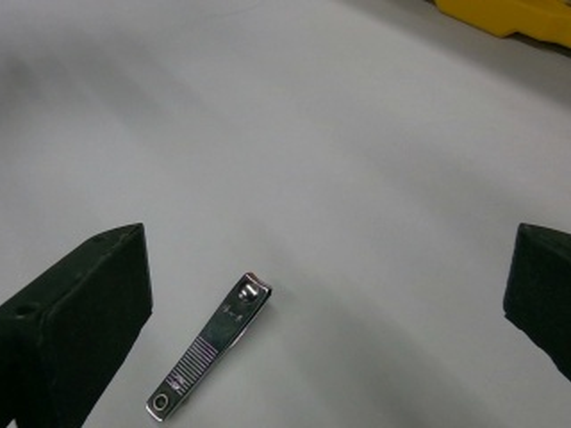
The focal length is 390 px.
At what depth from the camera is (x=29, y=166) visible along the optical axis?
20.9 cm

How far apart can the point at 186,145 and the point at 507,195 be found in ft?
0.526

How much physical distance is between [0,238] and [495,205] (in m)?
0.227

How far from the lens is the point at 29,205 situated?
193mm

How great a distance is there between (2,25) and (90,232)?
24.5cm

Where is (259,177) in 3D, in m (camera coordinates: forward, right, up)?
(0.191, -0.013, 0.018)

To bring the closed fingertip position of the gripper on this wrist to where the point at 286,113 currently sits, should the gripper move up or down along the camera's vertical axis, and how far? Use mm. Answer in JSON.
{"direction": "up", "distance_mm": 63}

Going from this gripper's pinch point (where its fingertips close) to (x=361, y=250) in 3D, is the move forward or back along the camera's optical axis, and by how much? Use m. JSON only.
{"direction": "forward", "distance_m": 0.050}

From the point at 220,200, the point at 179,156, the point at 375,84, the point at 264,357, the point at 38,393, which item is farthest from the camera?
the point at 375,84

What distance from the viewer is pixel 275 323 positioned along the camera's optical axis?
0.481 ft

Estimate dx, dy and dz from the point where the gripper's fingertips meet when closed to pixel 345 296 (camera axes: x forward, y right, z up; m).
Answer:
(0.038, 0.013, -0.026)

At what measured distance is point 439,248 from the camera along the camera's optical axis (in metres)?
0.160

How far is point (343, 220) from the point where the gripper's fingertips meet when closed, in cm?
6.2

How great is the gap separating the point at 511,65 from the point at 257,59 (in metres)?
0.155

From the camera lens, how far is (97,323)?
7.3 centimetres

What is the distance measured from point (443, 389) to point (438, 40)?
216 millimetres

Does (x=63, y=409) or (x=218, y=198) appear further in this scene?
(x=218, y=198)

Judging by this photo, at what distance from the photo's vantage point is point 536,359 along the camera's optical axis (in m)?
0.131

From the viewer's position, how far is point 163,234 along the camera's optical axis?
17.5 centimetres

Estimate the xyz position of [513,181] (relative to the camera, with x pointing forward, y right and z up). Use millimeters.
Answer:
(177, 106, 15)

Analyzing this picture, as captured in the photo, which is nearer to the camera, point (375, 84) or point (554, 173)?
point (554, 173)

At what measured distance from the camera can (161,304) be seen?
0.510 feet

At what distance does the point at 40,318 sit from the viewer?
5.9 cm

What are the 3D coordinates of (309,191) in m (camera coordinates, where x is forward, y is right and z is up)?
(0.183, 0.012, 0.011)

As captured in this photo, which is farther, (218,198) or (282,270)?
(218,198)

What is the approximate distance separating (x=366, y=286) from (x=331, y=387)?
0.041 meters

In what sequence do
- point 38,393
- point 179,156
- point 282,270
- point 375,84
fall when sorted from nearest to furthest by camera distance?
point 38,393
point 282,270
point 179,156
point 375,84
